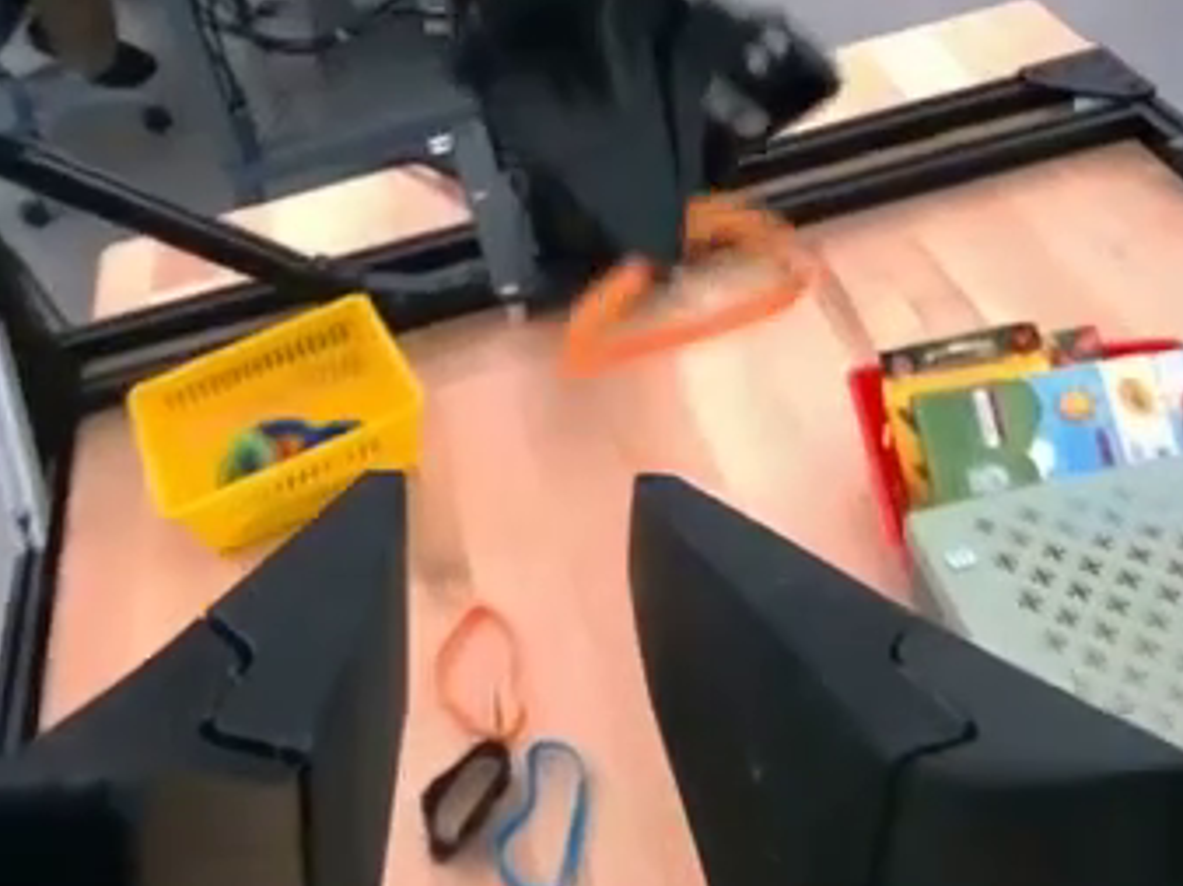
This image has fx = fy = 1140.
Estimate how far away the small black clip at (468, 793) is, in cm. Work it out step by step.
True size ≈ 4.8 cm
Edges: (429, 833), (508, 753)
Size in the image = √((508 - 429)² + (833 - 753)²) = 112 px
Distance from the camera = focal length · true size / size in the image = 1140 · 4.8 / 112 = 48.9 cm
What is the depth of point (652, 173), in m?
0.269
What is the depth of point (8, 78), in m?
2.486
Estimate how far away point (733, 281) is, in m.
0.709
